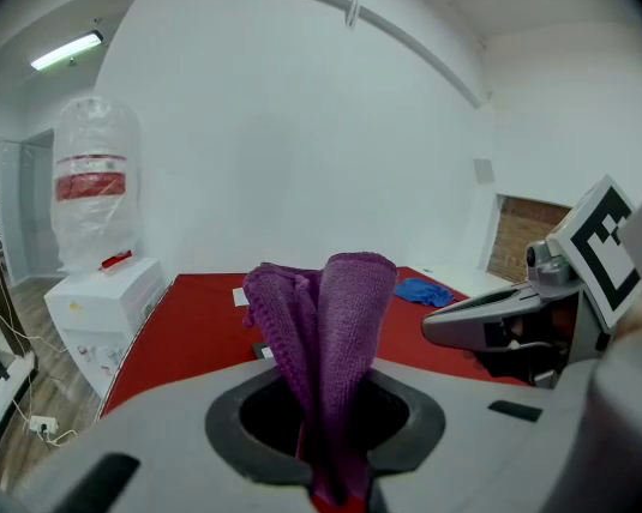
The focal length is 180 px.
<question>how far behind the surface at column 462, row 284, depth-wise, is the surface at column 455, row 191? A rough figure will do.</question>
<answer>207 millimeters</answer>
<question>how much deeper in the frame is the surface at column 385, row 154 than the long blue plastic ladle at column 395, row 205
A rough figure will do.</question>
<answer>no long blue plastic ladle visible</answer>
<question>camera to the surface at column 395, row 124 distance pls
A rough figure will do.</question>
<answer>778 millimeters</answer>
